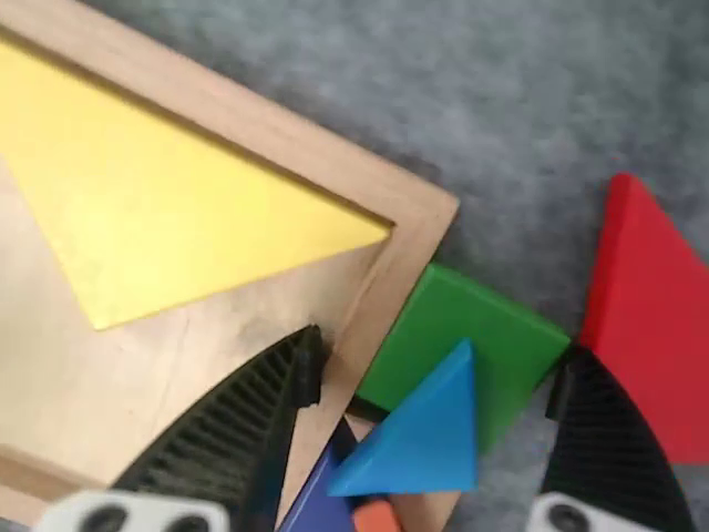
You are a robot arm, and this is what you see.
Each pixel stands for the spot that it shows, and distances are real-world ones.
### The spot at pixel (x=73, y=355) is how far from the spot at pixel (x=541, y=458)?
0.125 metres

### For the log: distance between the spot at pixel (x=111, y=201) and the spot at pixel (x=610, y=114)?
0.108 metres

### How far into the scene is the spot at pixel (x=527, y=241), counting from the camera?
0.113 metres

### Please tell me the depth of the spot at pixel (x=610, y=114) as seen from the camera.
0.105 metres

